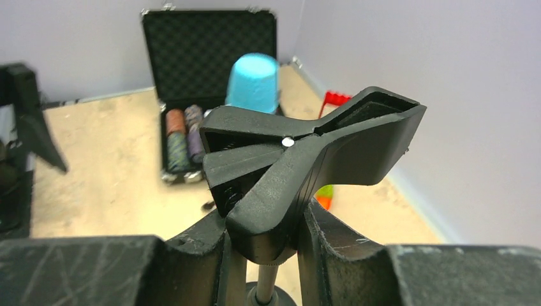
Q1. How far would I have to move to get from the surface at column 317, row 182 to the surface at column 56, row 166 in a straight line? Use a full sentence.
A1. A straight line from the surface at column 317, row 182 to the surface at column 56, row 166 would be 14.2 inches long.

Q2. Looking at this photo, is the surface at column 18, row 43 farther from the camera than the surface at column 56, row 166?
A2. Yes.

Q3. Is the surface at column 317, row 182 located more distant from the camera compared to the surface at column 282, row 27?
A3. No.

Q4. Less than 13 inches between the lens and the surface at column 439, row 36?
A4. No.

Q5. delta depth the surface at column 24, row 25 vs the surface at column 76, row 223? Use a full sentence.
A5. With the surface at column 76, row 223 set to zero depth, the surface at column 24, row 25 sits at 3.6 inches.

